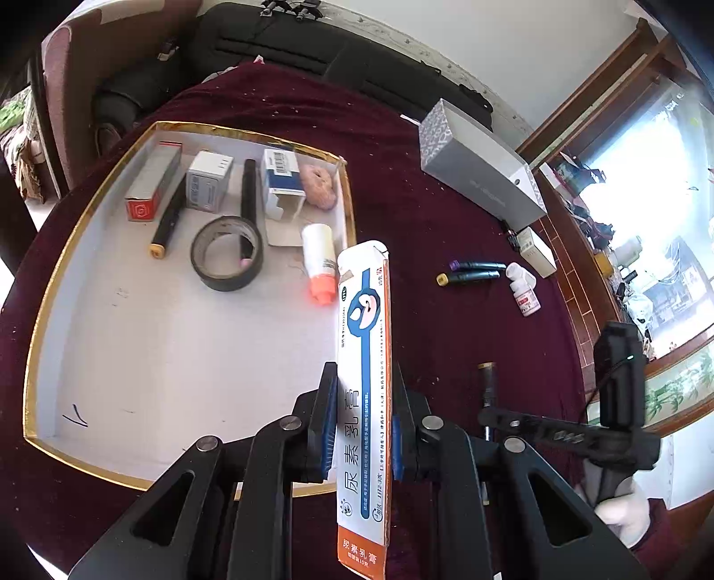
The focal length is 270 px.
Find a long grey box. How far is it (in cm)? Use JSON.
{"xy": [482, 174], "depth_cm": 42.4}
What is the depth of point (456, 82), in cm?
115.2
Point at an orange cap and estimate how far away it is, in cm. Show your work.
Pixel: (323, 288)
Edges: (323, 274), (323, 304)
Size in the image = 304 - 274 = 30 px
Actual size ~ 2.5 cm
Distance = focal length * actual size / size in the image = 270 * 2.5 / 30 = 22.5 cm
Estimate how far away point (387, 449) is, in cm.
8.1
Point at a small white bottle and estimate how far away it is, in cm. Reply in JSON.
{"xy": [525, 288], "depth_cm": 38.5}
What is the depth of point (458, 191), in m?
0.48
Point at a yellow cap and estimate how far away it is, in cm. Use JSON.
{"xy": [158, 251], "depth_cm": 17.0}
